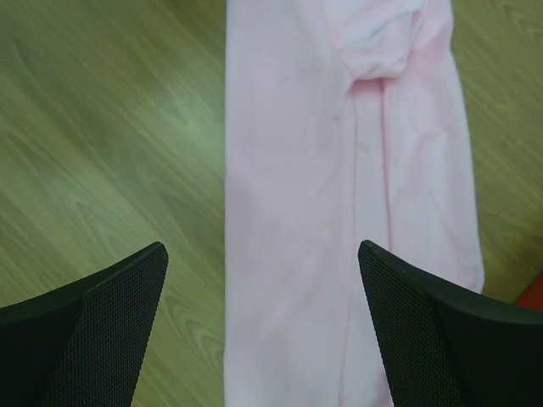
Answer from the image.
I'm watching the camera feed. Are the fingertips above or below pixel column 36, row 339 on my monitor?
above

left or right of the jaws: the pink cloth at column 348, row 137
right

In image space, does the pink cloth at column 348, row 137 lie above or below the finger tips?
above

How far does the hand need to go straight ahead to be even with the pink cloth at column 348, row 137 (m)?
0.181

